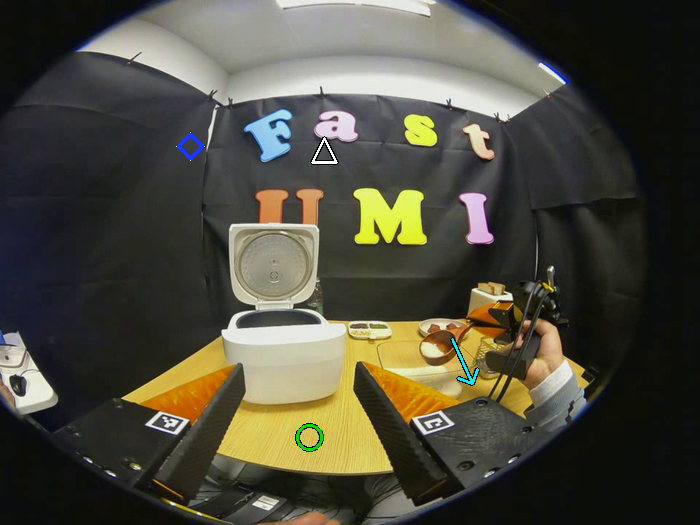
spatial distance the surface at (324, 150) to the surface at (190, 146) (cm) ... 67.2
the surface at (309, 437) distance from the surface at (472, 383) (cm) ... 41.9
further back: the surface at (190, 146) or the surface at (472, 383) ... surface at (190, 146)
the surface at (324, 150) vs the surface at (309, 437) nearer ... surface at (309, 437)
